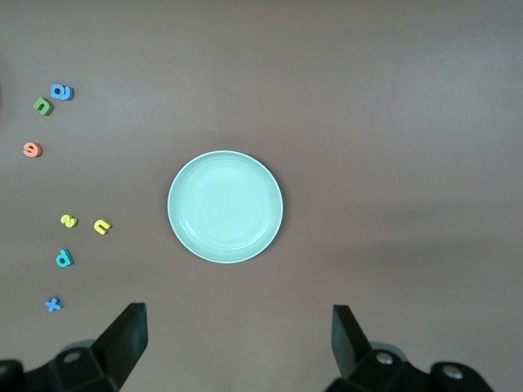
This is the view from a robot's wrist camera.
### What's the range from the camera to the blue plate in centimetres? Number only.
56.4

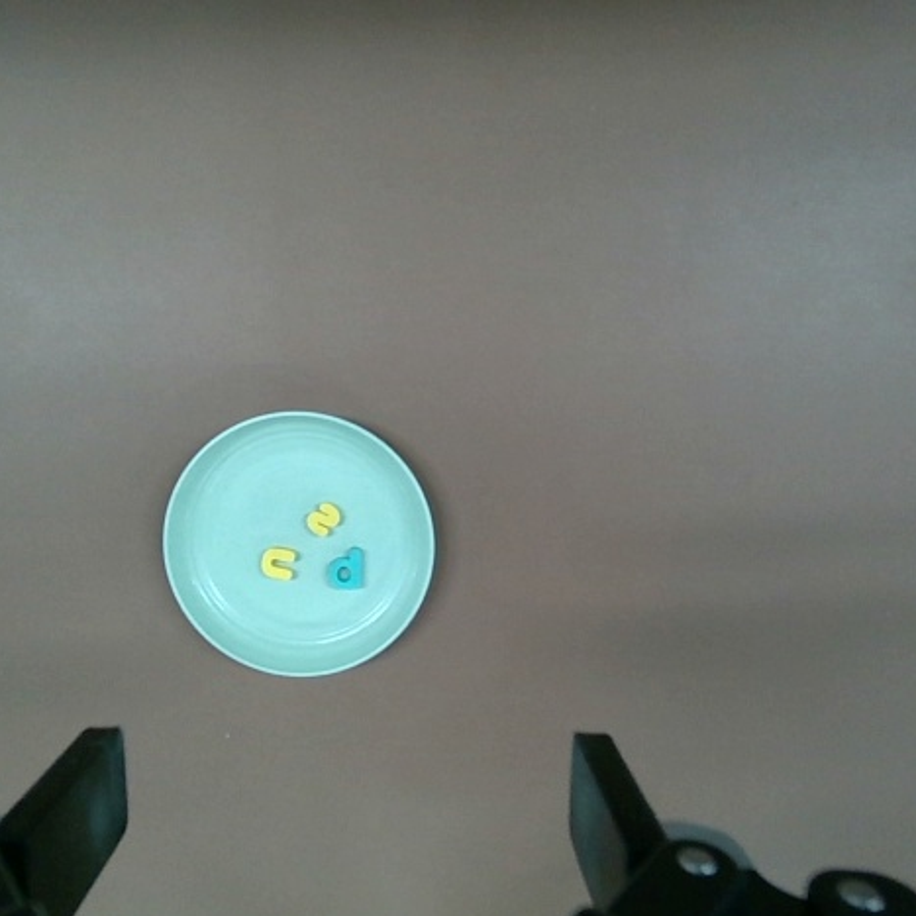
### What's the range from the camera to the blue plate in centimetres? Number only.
57.4

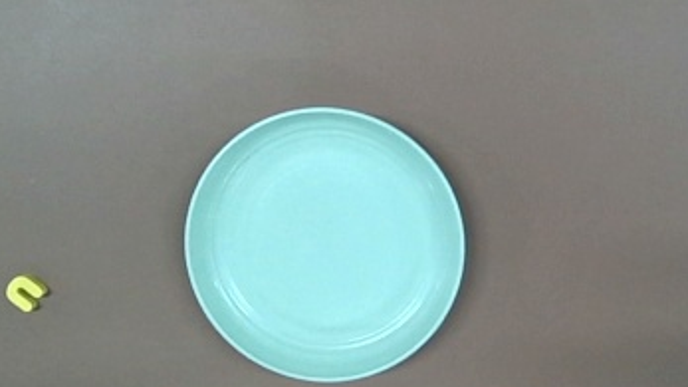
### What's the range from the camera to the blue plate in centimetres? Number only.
56.4

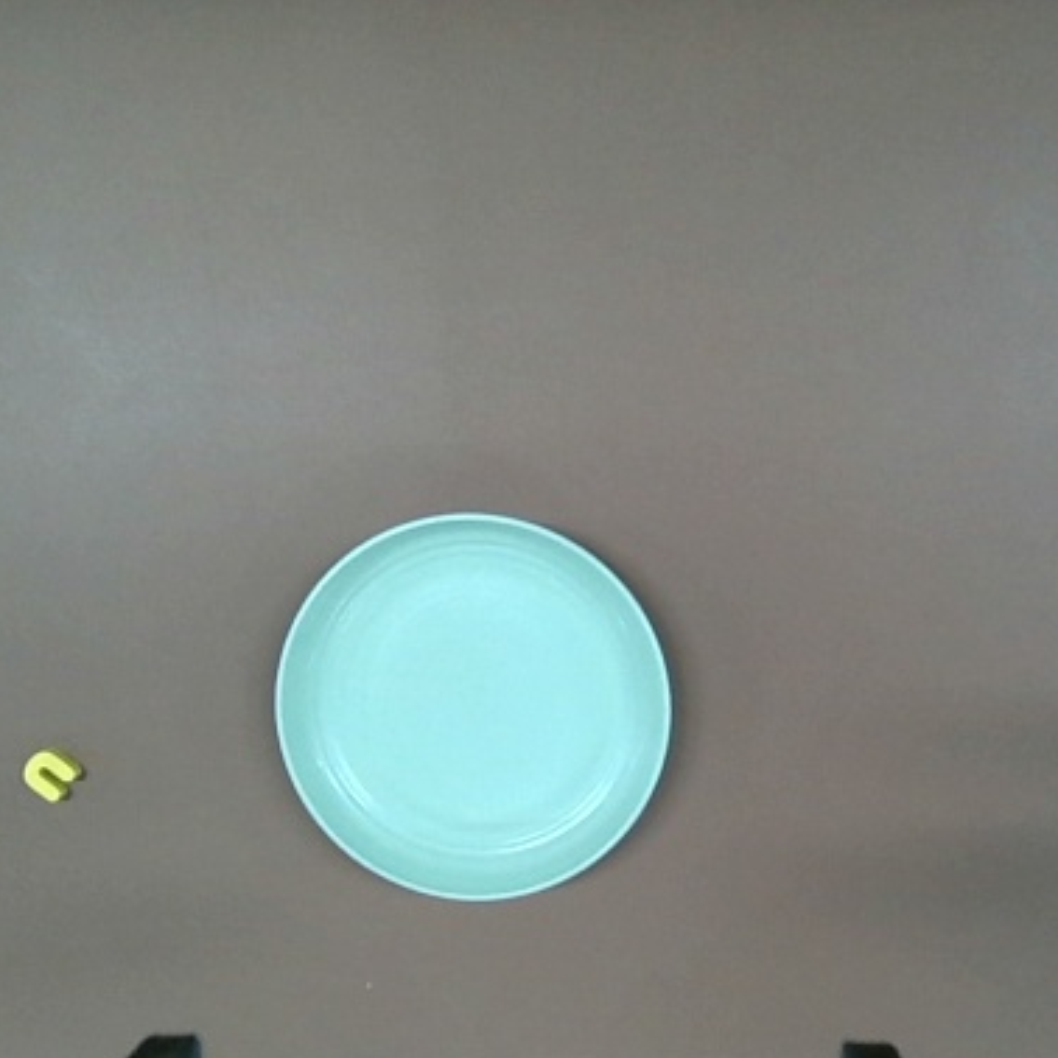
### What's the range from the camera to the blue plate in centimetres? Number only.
56.4

